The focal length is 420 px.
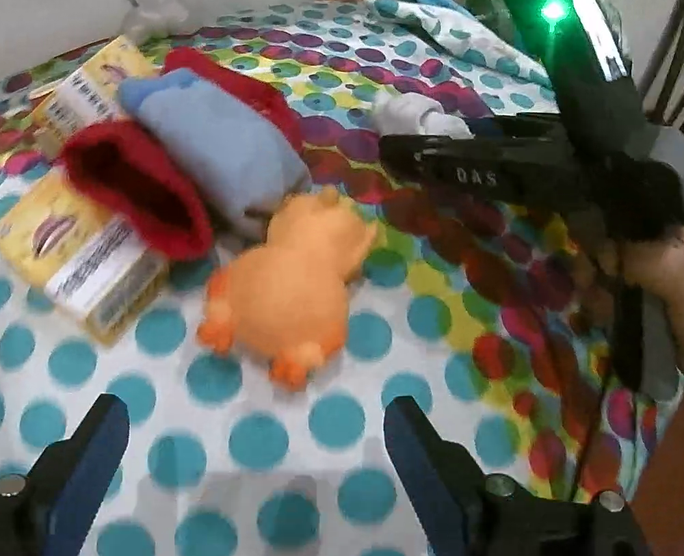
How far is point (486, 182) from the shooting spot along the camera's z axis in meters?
0.172

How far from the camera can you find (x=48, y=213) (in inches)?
6.43

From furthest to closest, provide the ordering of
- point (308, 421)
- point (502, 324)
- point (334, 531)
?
point (502, 324), point (308, 421), point (334, 531)

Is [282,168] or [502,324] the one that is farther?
[502,324]

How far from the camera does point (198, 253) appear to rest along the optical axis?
157 mm

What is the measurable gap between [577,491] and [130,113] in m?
0.276

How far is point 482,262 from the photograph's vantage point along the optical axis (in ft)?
0.755

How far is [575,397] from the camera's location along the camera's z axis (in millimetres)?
194

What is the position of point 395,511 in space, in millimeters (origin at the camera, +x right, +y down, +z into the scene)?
(26, 94, 152)

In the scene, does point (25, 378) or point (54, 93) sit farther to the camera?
point (54, 93)

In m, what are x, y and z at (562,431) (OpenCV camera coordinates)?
(0.116, 0.075, 0.183)

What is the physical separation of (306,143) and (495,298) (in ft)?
0.488

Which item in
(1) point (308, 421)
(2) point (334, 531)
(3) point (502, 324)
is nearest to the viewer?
(2) point (334, 531)

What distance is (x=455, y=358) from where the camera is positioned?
0.639 ft

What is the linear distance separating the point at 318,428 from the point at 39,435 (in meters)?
0.122

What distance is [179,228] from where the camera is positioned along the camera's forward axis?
0.529ft

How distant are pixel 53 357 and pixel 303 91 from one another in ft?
0.812

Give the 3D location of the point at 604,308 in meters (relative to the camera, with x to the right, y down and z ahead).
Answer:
(0.142, 0.015, 0.192)

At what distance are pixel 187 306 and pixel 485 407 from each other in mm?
148

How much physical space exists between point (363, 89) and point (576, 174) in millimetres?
207

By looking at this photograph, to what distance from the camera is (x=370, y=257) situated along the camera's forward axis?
0.714ft

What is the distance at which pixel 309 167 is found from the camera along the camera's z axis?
0.247 metres

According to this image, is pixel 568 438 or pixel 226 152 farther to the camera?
pixel 568 438
